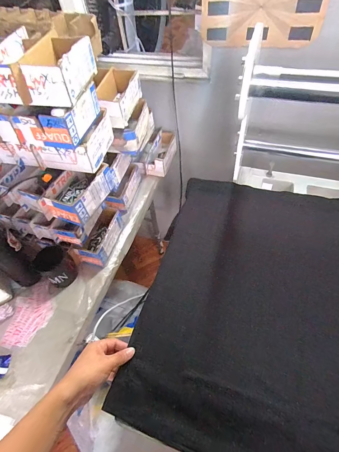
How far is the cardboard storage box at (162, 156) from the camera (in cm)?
98.2
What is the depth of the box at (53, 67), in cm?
55.4
